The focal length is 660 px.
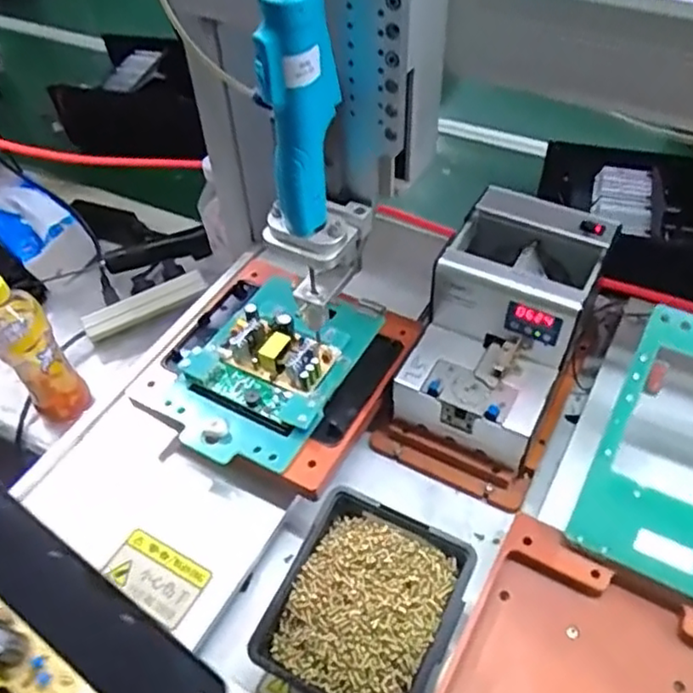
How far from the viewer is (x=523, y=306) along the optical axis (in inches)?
21.00

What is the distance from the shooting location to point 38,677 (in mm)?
316

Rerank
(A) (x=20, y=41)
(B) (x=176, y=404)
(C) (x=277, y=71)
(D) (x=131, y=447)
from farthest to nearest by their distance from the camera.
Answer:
(A) (x=20, y=41) > (D) (x=131, y=447) > (B) (x=176, y=404) > (C) (x=277, y=71)

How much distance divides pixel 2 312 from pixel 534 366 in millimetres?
553

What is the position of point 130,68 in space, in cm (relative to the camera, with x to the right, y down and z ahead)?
(-38.2, -49.2, 117.6)

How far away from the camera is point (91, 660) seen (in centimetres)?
32.1

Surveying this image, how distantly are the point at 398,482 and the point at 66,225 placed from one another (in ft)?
2.044

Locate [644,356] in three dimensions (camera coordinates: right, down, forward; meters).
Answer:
(0.220, 0.007, 0.490)

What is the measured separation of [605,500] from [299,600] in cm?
22.9

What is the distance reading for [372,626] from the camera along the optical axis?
1.506ft

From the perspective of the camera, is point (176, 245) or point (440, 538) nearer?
point (440, 538)

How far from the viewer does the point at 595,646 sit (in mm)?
453

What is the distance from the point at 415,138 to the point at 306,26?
0.138 meters

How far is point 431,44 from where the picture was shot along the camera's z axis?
1.450 feet

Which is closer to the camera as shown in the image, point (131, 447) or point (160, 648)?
point (160, 648)

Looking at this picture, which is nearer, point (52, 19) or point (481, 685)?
point (481, 685)

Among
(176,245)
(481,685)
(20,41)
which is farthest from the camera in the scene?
(20,41)

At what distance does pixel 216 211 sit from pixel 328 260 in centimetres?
38.6

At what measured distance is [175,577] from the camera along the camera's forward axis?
1.697ft

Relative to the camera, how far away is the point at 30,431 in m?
0.826

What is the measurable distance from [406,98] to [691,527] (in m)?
0.351

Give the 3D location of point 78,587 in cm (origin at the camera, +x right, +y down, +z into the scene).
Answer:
(-13.9, 12.5, 34.4)

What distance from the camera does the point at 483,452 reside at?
0.564 m
